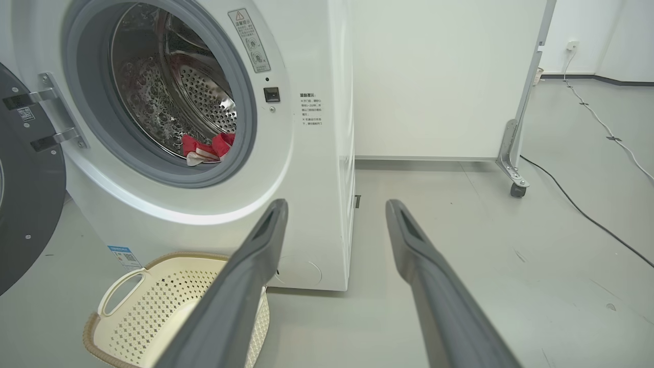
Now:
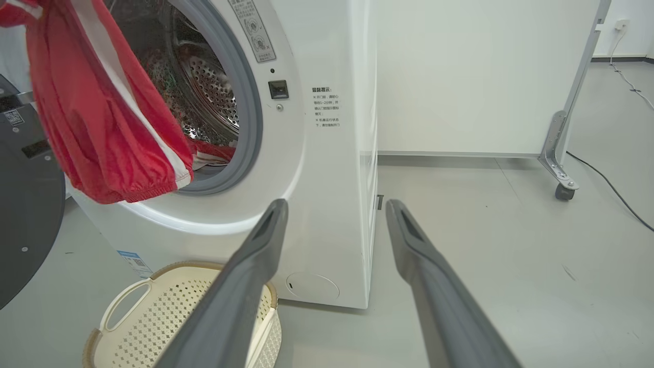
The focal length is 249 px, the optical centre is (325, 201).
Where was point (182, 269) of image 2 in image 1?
[174, 260]
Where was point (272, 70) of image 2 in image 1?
[266, 79]
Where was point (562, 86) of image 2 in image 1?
[512, 98]
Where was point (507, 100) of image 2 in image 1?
[466, 110]
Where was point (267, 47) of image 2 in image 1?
[264, 60]
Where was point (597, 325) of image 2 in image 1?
[543, 298]
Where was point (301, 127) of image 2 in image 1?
[289, 125]
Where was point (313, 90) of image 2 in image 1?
[301, 95]
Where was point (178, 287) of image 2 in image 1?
[169, 278]
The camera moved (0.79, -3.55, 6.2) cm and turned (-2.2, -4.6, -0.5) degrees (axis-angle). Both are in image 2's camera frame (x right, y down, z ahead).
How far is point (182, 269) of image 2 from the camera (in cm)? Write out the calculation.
Same point in image 1: (174, 260)
Lens distortion: small
With the camera's turn undone = (174, 260) rotated by (2.2, 4.6, 0.5) degrees = (201, 246)
Shift in y = 246 - 269 = -23 px
Pixels from centre = 246 - 201 = 45 px
Depth = (focal length * move down - pixels from centre * move ahead) / shift = (249 * (-3.55) - 45 * 6.2) / (-23) = (-883.95 - 279) / (-23) = -1162.95 / (-23) = 50.6 cm
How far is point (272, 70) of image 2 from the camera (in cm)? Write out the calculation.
Same point in image 1: (266, 79)
Lens distortion: small
With the camera's turn undone = (266, 79) rotated by (2.2, 4.6, 0.5) degrees = (287, 69)
Shift in x = 287 - 272 = 15 px
Pixels from centre = 287 - 325 = -38 px
Depth = (focal length * move right - pixels from centre * move ahead) / shift = (249 * 0.79 - (-38) * 6.2) / 15 = (196.71 - (-235.6)) / 15 = 432.31 / 15 = 28.8 cm
